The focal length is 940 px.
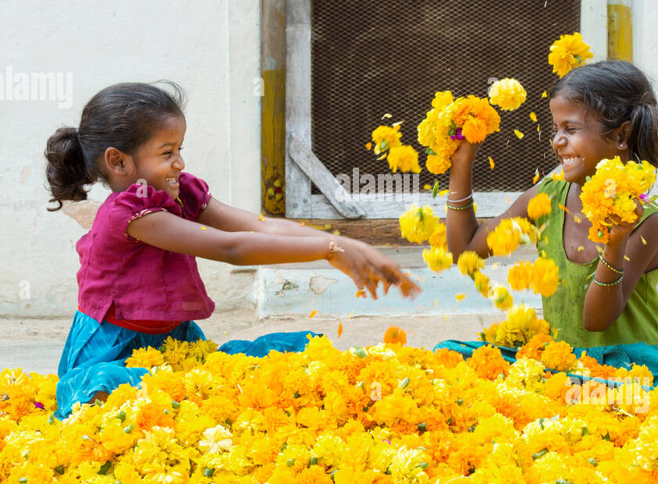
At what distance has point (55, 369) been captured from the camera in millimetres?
4400

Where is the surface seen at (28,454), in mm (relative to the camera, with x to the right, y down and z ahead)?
(-749, 531, 2406)

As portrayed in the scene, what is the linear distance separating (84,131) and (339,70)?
2.97 metres

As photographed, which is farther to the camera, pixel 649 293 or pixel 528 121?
pixel 528 121

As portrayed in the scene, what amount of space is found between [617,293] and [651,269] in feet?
1.01

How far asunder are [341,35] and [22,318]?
8.27ft

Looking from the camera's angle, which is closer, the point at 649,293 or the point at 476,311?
the point at 649,293

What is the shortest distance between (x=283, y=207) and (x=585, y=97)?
3102 mm

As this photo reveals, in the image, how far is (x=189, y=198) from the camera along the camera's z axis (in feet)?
10.3

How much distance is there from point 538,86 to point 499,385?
356 centimetres

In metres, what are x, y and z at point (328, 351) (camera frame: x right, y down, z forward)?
(0.00, 0.29, 2.50)

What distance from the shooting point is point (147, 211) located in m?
2.72

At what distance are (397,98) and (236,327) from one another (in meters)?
1.69

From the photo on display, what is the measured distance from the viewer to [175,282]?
9.61 ft

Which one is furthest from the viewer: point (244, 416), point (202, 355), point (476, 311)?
point (476, 311)

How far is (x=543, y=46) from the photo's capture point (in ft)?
18.9

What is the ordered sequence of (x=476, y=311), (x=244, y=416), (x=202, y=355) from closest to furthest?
(x=244, y=416), (x=202, y=355), (x=476, y=311)

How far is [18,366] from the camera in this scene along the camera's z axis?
14.6 ft

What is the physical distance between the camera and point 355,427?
7.41 feet

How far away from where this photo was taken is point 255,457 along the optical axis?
2.18 meters

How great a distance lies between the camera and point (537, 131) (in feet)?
19.4

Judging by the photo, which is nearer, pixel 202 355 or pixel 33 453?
pixel 33 453

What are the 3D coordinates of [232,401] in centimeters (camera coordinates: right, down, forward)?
(-25, 42, 248)
